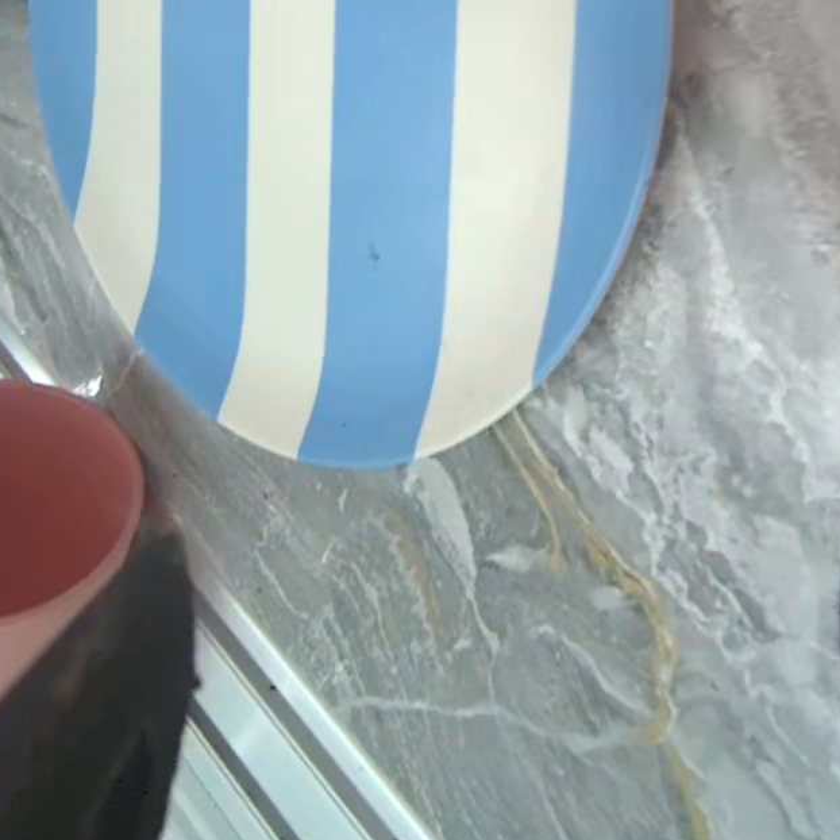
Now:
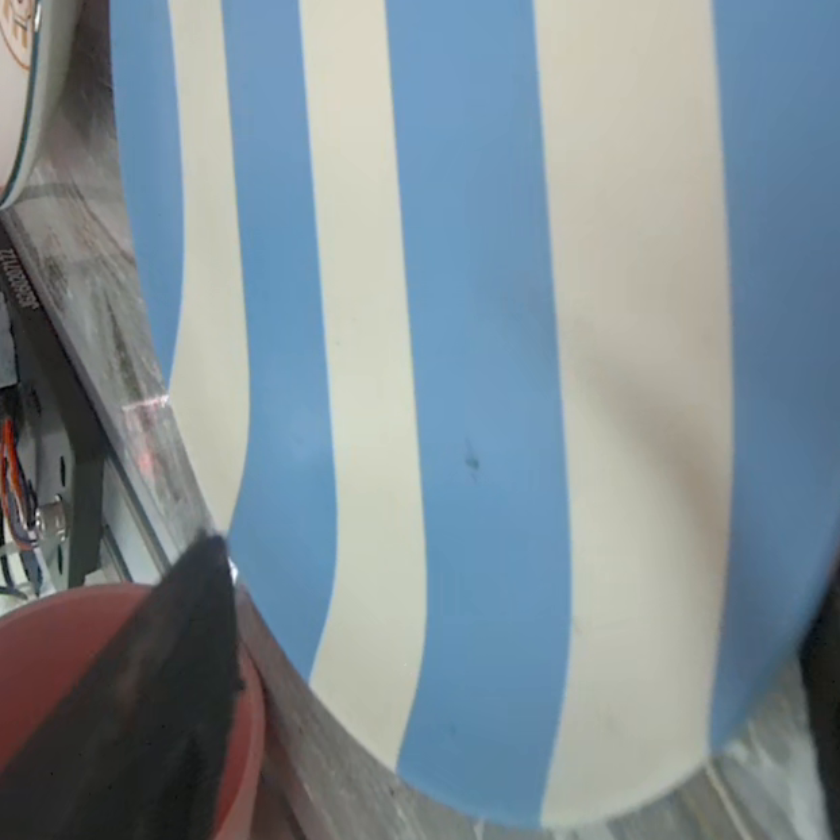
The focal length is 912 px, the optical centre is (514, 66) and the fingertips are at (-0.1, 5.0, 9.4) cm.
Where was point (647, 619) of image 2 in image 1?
[497, 322]
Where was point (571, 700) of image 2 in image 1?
[439, 387]
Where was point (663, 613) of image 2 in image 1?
[509, 316]
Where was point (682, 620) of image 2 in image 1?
[522, 315]
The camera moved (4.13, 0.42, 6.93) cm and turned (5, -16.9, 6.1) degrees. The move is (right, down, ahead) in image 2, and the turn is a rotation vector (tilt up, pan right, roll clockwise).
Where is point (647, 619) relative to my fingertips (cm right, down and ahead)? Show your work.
In image 1: (497, 322)
Lens distortion: small
Without the rotation = (497, 322) rotated by (-5, 16.9, -6.1) degrees = (811, 410)
Shift in y = 410 − 619 = -209 px
Pixels from centre = 410 − 66 = 344 px
Depth = (focal length × move down − pixels from centre × move ahead) ÷ shift = (912 × 0.42 − 344 × 6.93) ÷ (-209) = (383.04 − 2383.92) ÷ (-209) = -2000.88 ÷ (-209) = 9.6 cm
Right of the camera ≈ 1.4 cm
Down from the camera ≈ 5.4 cm
From the fingertips = (right, down, depth) − fingertips = (1.4, 5.4, 9.6) − (-0.1, 5.0, 9.4) = (1.5, 0.4, 0.2) cm
Is that point where the fingertips would close? yes
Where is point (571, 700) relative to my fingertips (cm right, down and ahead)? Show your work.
In image 1: (439, 387)
Lens distortion: small
Without the rotation = (439, 387) rotated by (-5, 16.9, -6.1) degrees = (755, 481)
Shift in y = 481 − 700 = -219 px
Pixels from centre = 481 − 66 = 415 px
Depth = (focal length × move down − pixels from centre × move ahead) ÷ shift = (912 × 0.42 − 415 × 6.93) ÷ (-219) = (383.04 − 2875.95) ÷ (-219) = -2492.91 ÷ (-219) = 11.4 cm
Right of the camera ≈ 0.7 cm
Down from the camera ≈ 7.4 cm
From the fingertips = (right, down, depth) − fingertips = (0.7, 7.4, 11.4) − (-0.1, 5.0, 9.4) = (0.8, 2.4, 2.0) cm
Is that point where the fingertips would close? no
